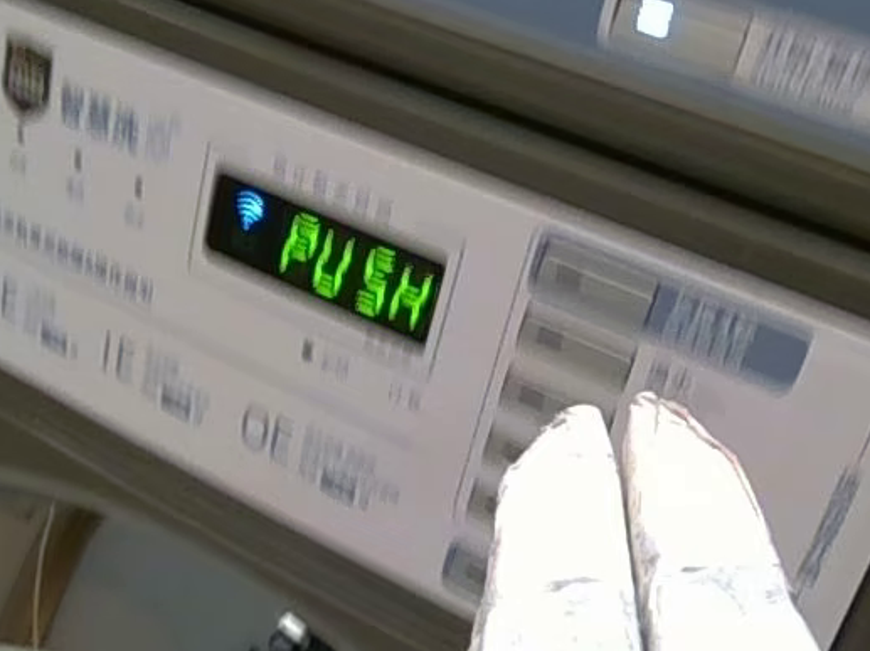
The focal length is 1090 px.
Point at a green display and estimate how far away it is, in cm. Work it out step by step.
Location: (369, 278)
Endpoints: (307, 294), (337, 219)
Apparent size = √((337 - 307)² + (294 - 219)²) = 81 px
Actual size ≈ 2.1 cm
Distance from the camera = focal length · actual size / apparent size = 1090 · 2.1 / 81 = 28.3 cm
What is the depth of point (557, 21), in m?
0.235
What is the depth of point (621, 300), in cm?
24.9
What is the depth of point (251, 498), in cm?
31.1
